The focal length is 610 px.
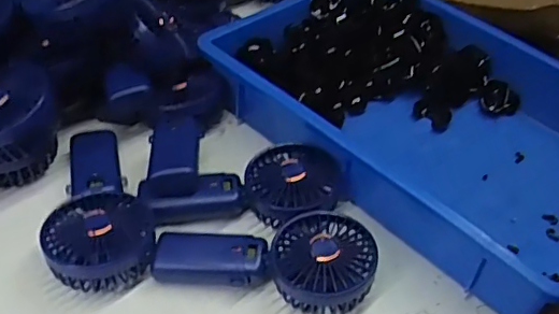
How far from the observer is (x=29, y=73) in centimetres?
54.5

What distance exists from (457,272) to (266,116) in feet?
0.804

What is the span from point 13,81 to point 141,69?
115mm

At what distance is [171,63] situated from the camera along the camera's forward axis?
0.618 meters

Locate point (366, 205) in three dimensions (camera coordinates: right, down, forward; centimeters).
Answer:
(8.3, 4.7, 58.1)

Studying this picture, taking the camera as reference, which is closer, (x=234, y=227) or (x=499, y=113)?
(x=234, y=227)

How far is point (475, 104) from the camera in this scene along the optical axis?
2.326 feet

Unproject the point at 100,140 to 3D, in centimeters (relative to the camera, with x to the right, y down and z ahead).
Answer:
(-17.6, -1.6, 61.3)

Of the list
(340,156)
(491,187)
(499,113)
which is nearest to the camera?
(340,156)

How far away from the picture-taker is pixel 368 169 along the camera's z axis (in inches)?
21.50

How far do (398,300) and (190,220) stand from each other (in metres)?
0.202

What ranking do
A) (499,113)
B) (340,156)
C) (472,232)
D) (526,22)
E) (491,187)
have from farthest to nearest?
(526,22)
(499,113)
(491,187)
(340,156)
(472,232)

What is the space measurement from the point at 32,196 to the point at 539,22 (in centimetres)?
65.3

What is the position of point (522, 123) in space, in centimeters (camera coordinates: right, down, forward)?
(28.4, -3.9, 69.4)

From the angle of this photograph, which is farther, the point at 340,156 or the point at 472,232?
the point at 340,156

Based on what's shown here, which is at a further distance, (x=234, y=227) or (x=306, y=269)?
(x=234, y=227)

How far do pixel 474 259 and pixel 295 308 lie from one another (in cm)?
15.2

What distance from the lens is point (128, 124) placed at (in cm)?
66.9

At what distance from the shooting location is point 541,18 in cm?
79.9

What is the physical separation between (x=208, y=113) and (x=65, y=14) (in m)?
0.164

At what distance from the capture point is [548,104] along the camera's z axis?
68.0 centimetres

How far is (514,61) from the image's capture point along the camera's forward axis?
690 millimetres

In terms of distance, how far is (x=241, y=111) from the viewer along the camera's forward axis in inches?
25.75
